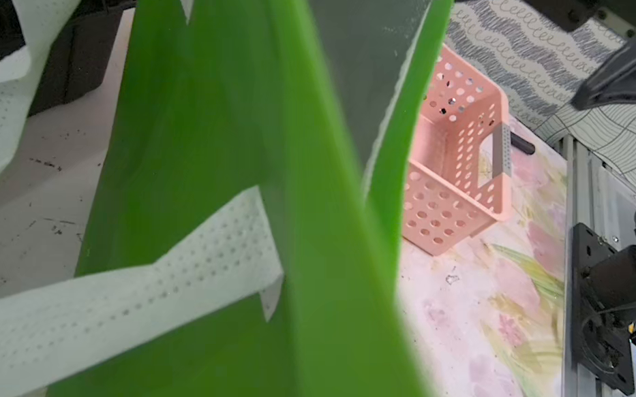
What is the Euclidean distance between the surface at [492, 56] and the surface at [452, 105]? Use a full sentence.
Measured in 3D, the distance from the surface at [492, 56] to the surface at [452, 105] is 23.7 cm.

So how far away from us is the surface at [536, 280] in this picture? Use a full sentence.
The camera is separated from the surface at [536, 280] by 50.7 cm.

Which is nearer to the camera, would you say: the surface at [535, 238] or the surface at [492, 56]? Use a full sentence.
The nearer to the camera, of the surface at [535, 238] and the surface at [492, 56], is the surface at [535, 238].

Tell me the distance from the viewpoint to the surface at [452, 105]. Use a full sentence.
The distance between the lens and the surface at [452, 105] is 55.8 cm.

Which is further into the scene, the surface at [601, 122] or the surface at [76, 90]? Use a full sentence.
For the surface at [601, 122] versus the surface at [76, 90], the deeper object is the surface at [601, 122].

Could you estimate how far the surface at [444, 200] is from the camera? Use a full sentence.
Seen from the camera, the surface at [444, 200] lies at a depth of 38.9 cm.

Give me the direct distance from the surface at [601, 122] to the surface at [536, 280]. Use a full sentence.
As the crow flies, the surface at [601, 122] to the surface at [536, 280] is 36.1 cm.

